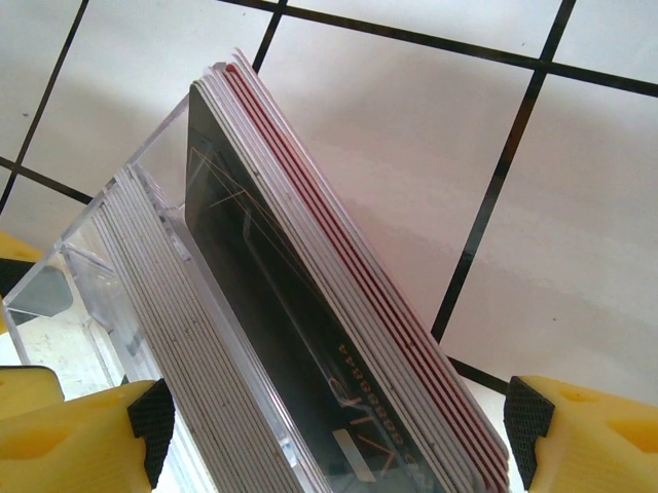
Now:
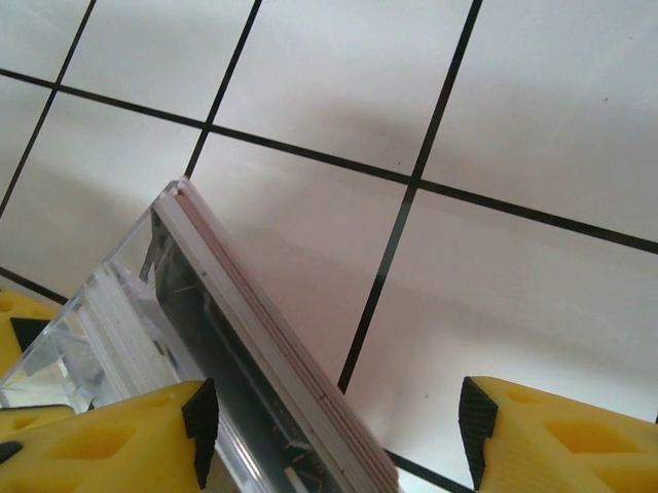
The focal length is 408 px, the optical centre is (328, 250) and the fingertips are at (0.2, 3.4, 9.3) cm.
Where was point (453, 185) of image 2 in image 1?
[590, 67]
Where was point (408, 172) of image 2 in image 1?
[535, 53]
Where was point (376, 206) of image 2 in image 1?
[490, 102]
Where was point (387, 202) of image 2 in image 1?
[504, 97]
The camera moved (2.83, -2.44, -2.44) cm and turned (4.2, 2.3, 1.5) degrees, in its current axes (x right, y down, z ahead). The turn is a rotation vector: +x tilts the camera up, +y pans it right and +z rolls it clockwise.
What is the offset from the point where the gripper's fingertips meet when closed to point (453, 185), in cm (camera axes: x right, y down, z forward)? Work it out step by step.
Same point in image 1: (590, 67)
Lens distortion: small
Without the rotation = (590, 67) rotated by (-4.2, -2.3, -1.5) degrees = (556, 100)
Parallax in x = 556 − 453 = 103 px
Pixels from centre = 556 − 328 = 228 px
Depth = (focal length × move right − pixels from centre × move ahead) / parallax = (408 × 2.83 − 228 × (-2.44)) / 103 = (1154.64 − (-556.32)) / 103 = 1710.96 / 103 = 16.6 cm
Right of the camera = (x − centre x) × depth / focal length = (453 − 328) × 16.6 / 408 = 5.1 cm
Down from the camera = (y − centre y) × depth / focal length = (185 − 250) × 16.6 / 408 = -2.6 cm
From the fingertips = (right, down, depth) − fingertips = (5.1, -2.6, 16.6) − (0.2, 3.4, 9.3) = (4.9, -6.0, 7.3) cm
Would the fingertips close on that exact spot? no
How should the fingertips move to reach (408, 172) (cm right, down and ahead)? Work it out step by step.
Same point in image 1: (535, 53)
Lens distortion: small
Without the rotation = (535, 53) rotated by (-4.2, -2.3, -1.5) degrees = (504, 87)
Parallax in x = 504 − 408 = 96 px
Pixels from centre = 504 − 328 = 176 px
Depth = (focal length × move right − pixels from centre × move ahead) / parallax = (408 × 2.83 − 176 × (-2.44)) / 96 = (1154.64 − (-429.44)) / 96 = 1584.08 / 96 = 16.5 cm
Right of the camera = (x − centre x) × depth / focal length = (408 − 328) × 16.5 / 408 = 3.2 cm
Down from the camera = (y − centre y) × depth / focal length = (172 − 250) × 16.5 / 408 = -3.2 cm
From the fingertips = (right, down, depth) − fingertips = (3.2, -3.2, 16.5) − (0.2, 3.4, 9.3) = (3.0, -6.6, 7.2) cm
Would the fingertips close on that exact spot? no
